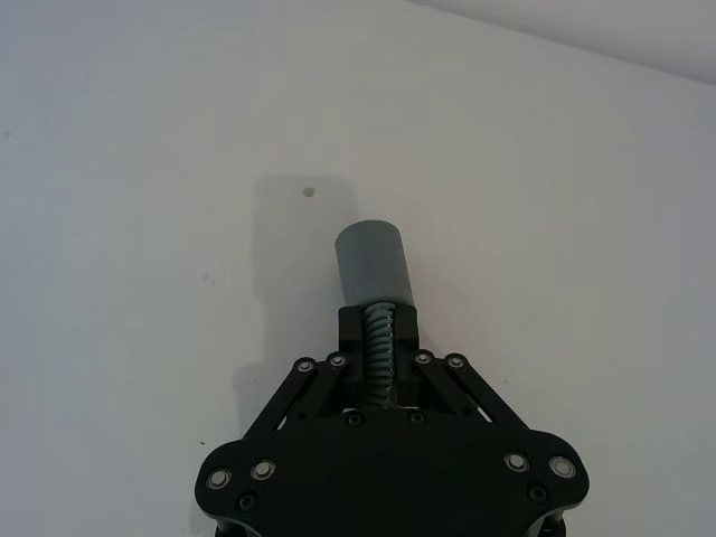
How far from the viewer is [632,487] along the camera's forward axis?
16.0cm

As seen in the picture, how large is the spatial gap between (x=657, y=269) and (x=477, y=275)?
8.2cm

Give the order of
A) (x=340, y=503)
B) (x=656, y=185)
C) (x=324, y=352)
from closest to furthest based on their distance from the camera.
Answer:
(x=340, y=503), (x=324, y=352), (x=656, y=185)

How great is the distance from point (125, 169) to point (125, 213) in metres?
0.024

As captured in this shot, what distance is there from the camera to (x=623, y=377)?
17.5 cm

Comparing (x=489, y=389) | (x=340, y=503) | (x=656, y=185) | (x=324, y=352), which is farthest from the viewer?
(x=656, y=185)

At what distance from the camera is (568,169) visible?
214 millimetres

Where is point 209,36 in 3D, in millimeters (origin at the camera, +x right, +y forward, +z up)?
(-84, 243, 129)

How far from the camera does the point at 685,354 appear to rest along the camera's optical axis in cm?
17.9

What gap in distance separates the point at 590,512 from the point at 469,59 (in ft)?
0.731

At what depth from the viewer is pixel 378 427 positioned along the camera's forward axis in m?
0.113

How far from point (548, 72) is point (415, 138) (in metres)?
0.091

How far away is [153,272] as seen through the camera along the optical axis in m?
0.184

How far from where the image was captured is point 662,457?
0.164 meters

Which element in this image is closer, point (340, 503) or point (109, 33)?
point (340, 503)

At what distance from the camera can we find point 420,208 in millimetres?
202

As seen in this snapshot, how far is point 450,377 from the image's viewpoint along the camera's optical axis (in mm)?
149

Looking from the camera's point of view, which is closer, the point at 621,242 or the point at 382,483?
the point at 382,483

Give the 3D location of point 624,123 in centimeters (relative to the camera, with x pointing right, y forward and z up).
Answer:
(13.8, 22.7, 7.5)

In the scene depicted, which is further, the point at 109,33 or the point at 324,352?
the point at 109,33

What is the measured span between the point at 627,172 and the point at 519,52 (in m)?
0.093

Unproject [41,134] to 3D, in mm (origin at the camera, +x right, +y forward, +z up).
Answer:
(-153, 209, 64)
